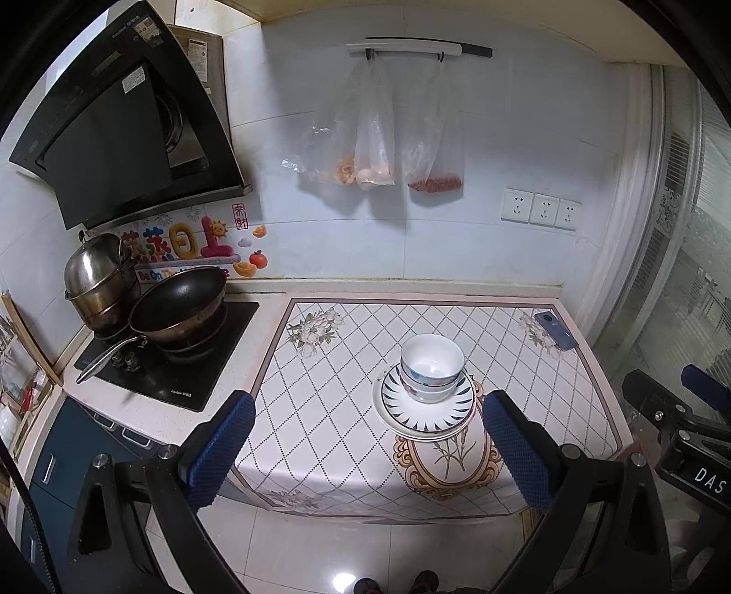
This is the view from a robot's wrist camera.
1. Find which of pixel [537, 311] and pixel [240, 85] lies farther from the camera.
Between pixel [240, 85] and pixel [537, 311], the one that lies farther from the camera is pixel [537, 311].
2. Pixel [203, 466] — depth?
Pixel [203, 466] sits 6.7 centimetres from the camera.
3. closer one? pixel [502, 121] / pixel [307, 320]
Of pixel [502, 121] and pixel [307, 320], the shallower in depth is pixel [502, 121].
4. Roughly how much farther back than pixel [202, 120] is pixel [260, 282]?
Seen from the camera, pixel [260, 282] lies further off than pixel [202, 120] by about 43.2 centimetres.
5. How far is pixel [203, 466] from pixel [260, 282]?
The 3D distance between pixel [203, 466] and pixel [260, 282] comes to 84.0 centimetres.
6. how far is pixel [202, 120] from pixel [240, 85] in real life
Straight-line distance, pixel [240, 85] to pixel [202, 120]: 17.1 centimetres.
